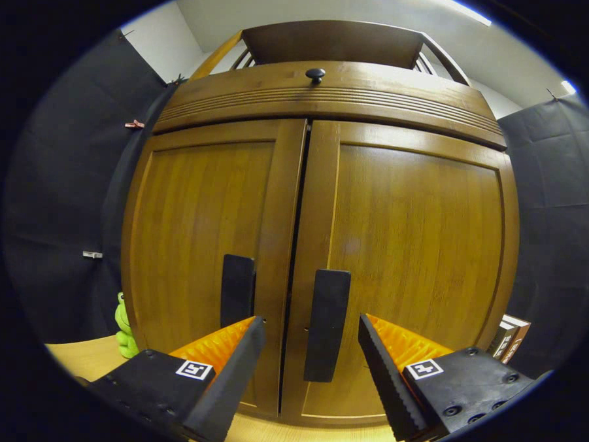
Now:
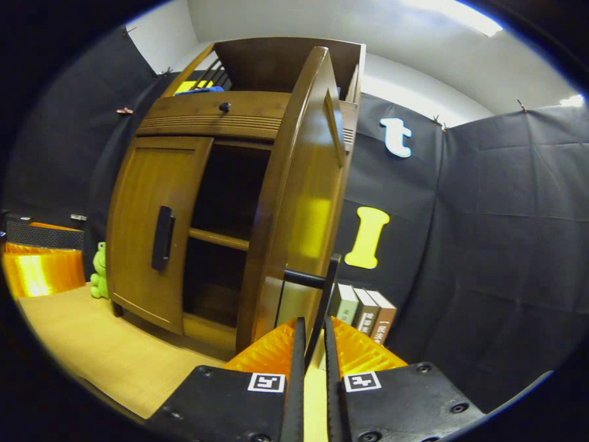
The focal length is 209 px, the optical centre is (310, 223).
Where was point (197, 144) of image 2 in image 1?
[278, 131]
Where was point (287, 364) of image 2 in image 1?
on the gripper
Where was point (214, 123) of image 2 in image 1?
[300, 98]
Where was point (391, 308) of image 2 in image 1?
[526, 325]
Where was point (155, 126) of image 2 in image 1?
[185, 114]
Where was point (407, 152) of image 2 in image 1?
hidden
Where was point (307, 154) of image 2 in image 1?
moved
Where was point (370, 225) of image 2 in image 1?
hidden
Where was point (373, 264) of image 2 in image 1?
hidden
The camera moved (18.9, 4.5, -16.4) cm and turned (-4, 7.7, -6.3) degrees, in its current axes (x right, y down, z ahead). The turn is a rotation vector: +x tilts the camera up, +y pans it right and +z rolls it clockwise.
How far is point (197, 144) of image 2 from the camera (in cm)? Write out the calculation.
Same point in image 1: (278, 131)
Lens distortion: too large to triangulate
Estimated depth: about 37.3 cm
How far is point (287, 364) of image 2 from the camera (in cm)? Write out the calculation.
Same point in image 1: it moves with the camera, so can't triangulate
Estimated depth: about 7.9 cm
